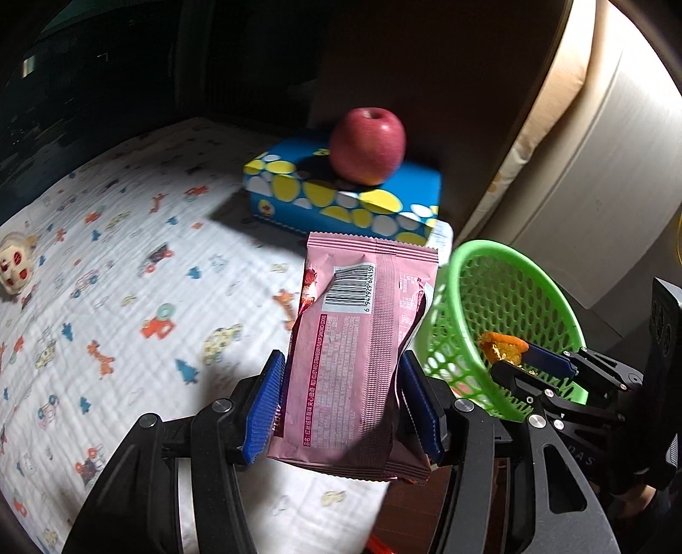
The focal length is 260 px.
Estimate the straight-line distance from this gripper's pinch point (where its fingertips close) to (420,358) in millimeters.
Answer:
142

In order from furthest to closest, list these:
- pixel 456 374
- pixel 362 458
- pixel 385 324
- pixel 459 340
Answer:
1. pixel 456 374
2. pixel 459 340
3. pixel 385 324
4. pixel 362 458

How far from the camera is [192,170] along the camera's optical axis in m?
0.38

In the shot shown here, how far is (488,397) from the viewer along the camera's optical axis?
0.18m

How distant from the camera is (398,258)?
13.9cm

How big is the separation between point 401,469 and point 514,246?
684mm

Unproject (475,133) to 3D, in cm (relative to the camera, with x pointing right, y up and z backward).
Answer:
(18.6, 21.5, -27.9)

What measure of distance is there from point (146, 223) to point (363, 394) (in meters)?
0.37

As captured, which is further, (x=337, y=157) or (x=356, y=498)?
(x=337, y=157)

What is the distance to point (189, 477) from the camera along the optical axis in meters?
0.15

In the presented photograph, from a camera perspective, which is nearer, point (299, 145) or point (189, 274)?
point (189, 274)

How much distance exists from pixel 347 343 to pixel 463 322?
155mm

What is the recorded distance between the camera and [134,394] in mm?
172

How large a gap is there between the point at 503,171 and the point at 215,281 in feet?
2.23

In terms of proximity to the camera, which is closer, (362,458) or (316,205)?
(362,458)

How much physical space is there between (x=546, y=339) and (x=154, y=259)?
0.58m

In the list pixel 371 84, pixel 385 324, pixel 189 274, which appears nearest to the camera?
pixel 385 324

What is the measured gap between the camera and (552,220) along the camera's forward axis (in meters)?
0.47

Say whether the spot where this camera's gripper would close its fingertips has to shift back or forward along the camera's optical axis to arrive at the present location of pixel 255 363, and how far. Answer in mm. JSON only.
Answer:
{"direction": "forward", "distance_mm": 91}

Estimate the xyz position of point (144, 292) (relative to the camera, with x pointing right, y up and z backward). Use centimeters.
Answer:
(-22.0, -0.3, -23.5)

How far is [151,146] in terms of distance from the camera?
41.1 cm

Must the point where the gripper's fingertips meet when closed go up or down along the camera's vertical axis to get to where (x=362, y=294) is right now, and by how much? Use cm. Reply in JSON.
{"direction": "up", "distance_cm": 3.2}

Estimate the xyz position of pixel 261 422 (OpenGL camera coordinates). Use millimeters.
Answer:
(-27, -45, -78)

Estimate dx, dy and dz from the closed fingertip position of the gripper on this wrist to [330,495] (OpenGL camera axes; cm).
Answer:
(-0.8, -12.8, -3.0)

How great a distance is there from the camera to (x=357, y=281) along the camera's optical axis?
0.13m

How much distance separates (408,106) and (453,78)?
8.0 centimetres

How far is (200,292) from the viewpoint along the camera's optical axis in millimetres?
252
